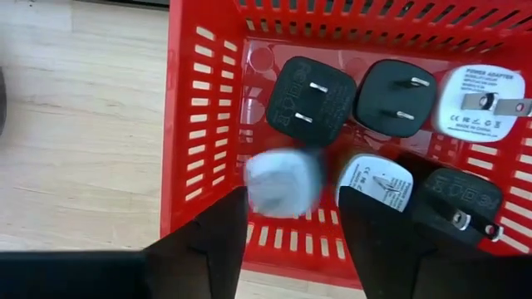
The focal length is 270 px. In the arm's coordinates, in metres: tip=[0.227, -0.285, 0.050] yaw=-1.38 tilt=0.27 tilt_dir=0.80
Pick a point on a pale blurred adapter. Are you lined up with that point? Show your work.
Pale blurred adapter: at (284, 183)
Going straight down, the gripper lands at: (293, 198)
Gap right in the picture: about -0.004 m
Gap up in the picture: about 0.007 m
Picture right, in the arm's axes = (cos(yaw), sin(yaw)) = (cos(-1.38), sin(-1.38)) = (0.190, -0.982)
Picture up, in the arm's axes = (-sin(yaw), cos(yaw)) = (0.982, 0.190)
Move = gap right * picture right + gap up * picture up = -0.004 * (0.190, -0.982) + 0.007 * (0.982, 0.190) = (0.006, 0.005) m
Target = tip + move = (0.227, -0.285) + (0.006, 0.005) = (0.233, -0.280) m
Length of the move = sqrt(0.006^2 + 0.005^2) = 0.008 m
Lined up (within 0.02 m)? 0.008 < 0.02, so yes
